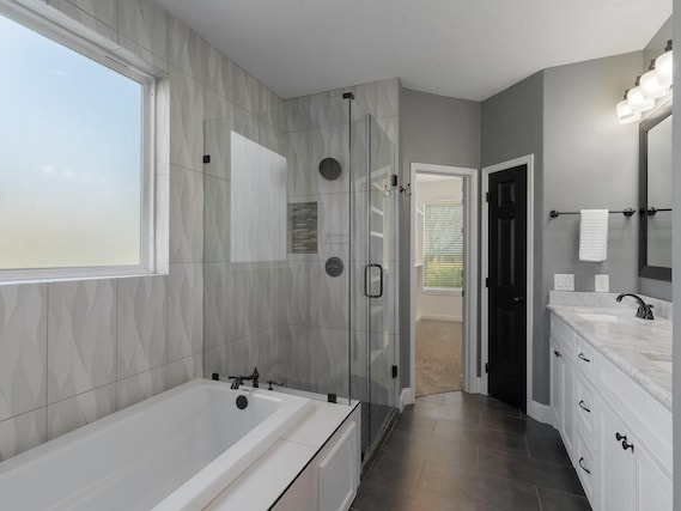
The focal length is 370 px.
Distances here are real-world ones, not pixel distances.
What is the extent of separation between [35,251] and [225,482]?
124cm

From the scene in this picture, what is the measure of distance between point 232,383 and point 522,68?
3.04 m

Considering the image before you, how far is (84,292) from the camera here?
1603 mm

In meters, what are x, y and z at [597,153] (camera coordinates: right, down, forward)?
(1.85, -0.73, 2.74)

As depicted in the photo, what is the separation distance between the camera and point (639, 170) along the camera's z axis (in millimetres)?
2658

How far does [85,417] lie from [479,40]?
3.10m

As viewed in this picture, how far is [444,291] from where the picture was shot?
6.67m

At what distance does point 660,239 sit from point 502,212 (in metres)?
1.09

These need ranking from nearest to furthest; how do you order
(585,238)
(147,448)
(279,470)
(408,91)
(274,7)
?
(279,470), (147,448), (274,7), (585,238), (408,91)

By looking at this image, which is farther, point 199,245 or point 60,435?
point 199,245

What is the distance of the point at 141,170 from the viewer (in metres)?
2.02

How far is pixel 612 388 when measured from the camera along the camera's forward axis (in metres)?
1.62

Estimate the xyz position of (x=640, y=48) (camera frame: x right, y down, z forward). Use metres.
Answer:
(2.06, -1.42, 2.62)

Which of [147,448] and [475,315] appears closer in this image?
[147,448]

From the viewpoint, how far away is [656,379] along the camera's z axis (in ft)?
4.12

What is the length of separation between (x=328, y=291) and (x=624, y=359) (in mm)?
1465

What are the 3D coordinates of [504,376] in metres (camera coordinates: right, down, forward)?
(1.41, 1.05, 3.26)

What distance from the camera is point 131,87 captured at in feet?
6.45

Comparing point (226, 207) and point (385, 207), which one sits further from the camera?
point (385, 207)

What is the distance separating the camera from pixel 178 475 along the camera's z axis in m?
1.81

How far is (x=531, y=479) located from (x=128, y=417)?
2227mm

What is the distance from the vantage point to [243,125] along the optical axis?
240 cm

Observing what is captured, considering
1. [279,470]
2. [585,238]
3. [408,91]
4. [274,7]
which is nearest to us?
[279,470]
